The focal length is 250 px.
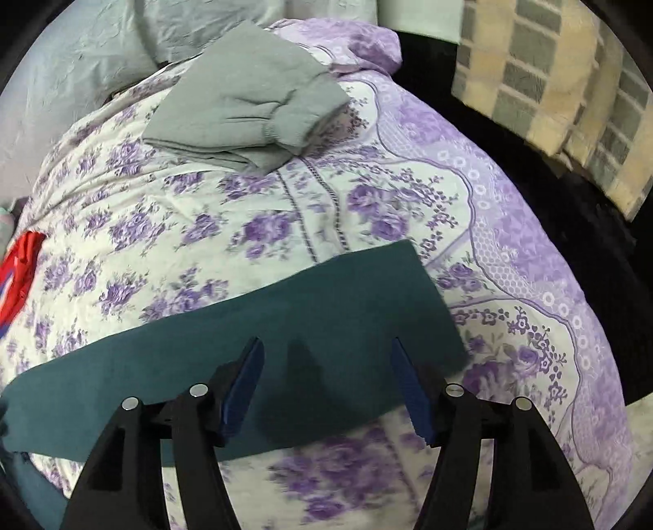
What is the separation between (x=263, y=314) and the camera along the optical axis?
15.9cm

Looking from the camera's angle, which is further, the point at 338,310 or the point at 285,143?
the point at 285,143

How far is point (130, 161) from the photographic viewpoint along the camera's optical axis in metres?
0.252

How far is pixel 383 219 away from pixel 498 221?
119 mm

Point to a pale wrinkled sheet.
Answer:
[82, 53]

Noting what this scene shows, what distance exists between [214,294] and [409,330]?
13.9 cm

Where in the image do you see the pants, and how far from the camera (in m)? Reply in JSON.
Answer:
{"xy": [285, 326], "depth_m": 0.155}

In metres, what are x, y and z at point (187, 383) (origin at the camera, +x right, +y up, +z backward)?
(-0.088, -0.067, -0.130)

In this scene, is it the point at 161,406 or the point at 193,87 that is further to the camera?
the point at 193,87

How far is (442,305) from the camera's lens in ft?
0.529

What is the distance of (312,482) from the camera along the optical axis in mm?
105

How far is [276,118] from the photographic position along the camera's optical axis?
21.5 cm

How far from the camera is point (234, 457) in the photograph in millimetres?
111

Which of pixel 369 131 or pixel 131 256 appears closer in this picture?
pixel 131 256

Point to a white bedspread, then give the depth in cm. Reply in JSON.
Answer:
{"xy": [171, 228], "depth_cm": 21.1}

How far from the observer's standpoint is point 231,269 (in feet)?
0.599

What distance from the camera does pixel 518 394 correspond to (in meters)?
0.121

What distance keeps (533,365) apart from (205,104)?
42.1 cm

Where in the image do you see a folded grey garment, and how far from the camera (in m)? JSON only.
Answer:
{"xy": [244, 109], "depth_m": 0.220}

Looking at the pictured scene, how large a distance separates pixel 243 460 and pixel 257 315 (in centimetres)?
9.5

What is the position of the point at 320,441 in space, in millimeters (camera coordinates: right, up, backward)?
(-4, -93, -119)
